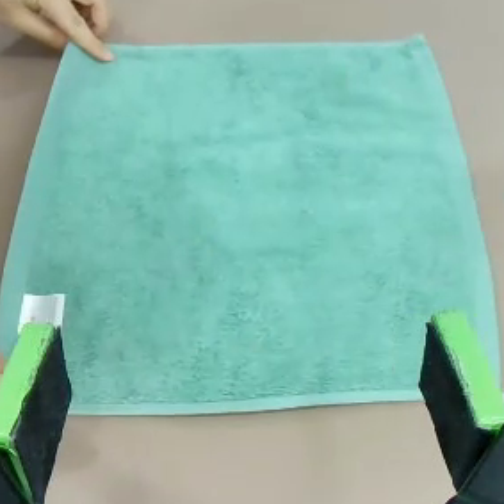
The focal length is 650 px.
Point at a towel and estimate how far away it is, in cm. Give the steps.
Pixel: (252, 218)
Edges: (12, 233), (479, 222)
Apparent size = sqrt((479 - 12)^2 + (233 - 222)^2) = 467 px
Physical size ≈ 35.2 cm
Depth = focal length * physical size / apparent size = 650 * 35.2 / 467 = 49.0 cm
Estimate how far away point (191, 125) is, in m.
0.530
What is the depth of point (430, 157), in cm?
50.5
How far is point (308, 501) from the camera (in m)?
0.345
